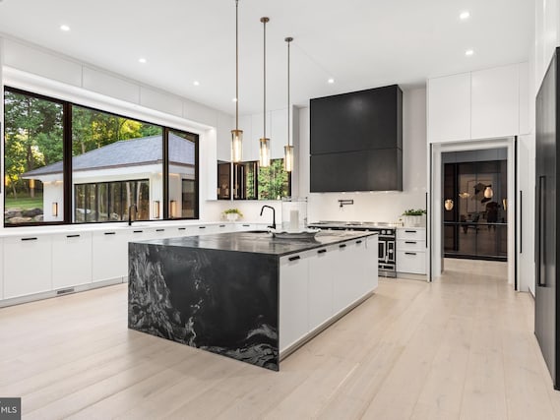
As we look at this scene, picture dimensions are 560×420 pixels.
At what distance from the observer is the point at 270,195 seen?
7.51 m

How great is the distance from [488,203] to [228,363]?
7161mm

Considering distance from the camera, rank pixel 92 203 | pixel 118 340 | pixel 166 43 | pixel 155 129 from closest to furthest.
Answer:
pixel 118 340 → pixel 166 43 → pixel 92 203 → pixel 155 129

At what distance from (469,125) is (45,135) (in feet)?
19.6

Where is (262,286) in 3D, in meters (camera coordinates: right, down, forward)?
(-0.12, 0.53, 2.59)

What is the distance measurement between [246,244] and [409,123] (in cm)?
445

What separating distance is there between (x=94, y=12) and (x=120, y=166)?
9.78 ft

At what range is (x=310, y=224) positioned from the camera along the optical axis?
6.76 m

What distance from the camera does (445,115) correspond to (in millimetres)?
5718

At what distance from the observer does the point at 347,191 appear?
6.42m

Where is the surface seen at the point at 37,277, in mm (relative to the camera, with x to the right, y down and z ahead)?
(-2817, 791, 4292)

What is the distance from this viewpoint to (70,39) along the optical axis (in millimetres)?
4366

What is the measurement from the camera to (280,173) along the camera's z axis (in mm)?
7466

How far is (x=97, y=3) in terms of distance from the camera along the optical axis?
3.61 metres

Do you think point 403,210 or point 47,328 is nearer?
point 47,328

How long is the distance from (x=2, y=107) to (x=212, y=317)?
3.61 metres

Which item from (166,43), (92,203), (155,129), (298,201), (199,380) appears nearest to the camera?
(199,380)

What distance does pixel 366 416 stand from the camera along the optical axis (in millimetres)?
2011

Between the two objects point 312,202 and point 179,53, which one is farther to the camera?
point 312,202

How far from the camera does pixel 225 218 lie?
8021 mm

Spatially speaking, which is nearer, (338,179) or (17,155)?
(17,155)

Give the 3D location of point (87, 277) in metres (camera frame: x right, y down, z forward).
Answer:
(-2.52, 0.89, 4.83)

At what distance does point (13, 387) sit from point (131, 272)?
125cm
